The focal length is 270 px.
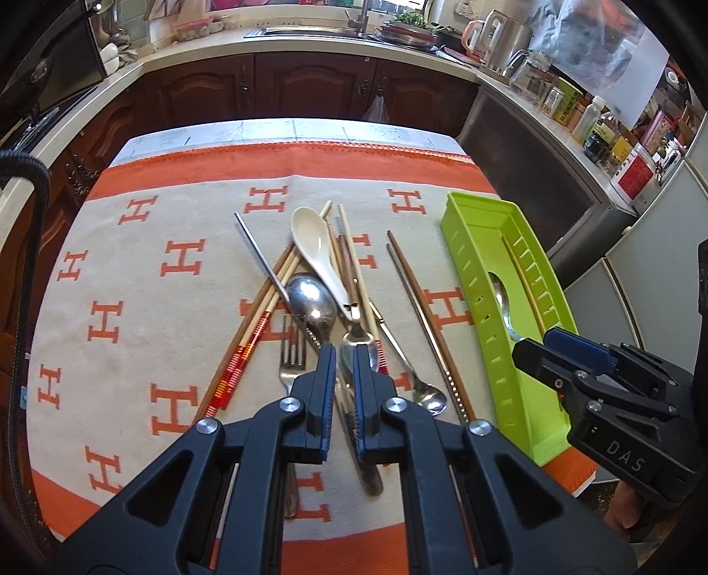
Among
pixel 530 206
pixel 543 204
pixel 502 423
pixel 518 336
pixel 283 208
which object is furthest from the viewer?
pixel 530 206

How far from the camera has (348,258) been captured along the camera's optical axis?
10.29 inches

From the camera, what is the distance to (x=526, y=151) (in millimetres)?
589

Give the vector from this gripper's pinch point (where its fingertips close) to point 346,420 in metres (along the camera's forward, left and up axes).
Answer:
(0.060, 0.000, -0.077)

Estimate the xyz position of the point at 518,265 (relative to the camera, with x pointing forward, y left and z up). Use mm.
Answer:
(303, -222, 14)

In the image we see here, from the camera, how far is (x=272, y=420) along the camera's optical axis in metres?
0.071

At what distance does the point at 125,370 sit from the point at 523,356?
30.3 cm

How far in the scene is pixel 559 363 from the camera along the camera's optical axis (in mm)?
105

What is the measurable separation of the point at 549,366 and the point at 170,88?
0.996 meters

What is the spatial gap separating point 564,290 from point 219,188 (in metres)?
0.776

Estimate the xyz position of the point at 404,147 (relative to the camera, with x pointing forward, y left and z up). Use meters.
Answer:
(0.425, -0.099, 0.223)

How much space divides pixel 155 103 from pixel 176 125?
0.376 ft

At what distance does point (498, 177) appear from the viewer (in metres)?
0.722

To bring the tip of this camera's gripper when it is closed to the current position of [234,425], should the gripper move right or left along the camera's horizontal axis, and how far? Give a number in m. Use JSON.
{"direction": "left", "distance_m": 0.036}

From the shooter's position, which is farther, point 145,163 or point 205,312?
point 145,163

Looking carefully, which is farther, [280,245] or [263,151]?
[263,151]

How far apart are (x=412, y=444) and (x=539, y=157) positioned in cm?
79.3

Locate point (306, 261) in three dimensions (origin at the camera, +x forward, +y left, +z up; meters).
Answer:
(0.250, 0.037, 0.014)

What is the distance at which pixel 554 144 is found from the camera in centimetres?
47.9

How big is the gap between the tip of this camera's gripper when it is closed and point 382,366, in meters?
0.095

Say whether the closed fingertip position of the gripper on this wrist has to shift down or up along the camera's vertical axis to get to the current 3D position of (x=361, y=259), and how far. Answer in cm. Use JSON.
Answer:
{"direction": "up", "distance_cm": 5.2}

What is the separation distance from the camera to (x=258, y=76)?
0.612 metres

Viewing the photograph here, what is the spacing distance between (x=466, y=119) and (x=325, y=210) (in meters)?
0.910

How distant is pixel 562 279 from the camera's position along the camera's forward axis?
573 mm

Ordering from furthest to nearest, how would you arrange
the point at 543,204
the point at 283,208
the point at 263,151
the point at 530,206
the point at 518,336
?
1. the point at 530,206
2. the point at 543,204
3. the point at 263,151
4. the point at 283,208
5. the point at 518,336

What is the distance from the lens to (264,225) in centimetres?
27.9

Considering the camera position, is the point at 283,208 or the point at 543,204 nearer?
the point at 283,208
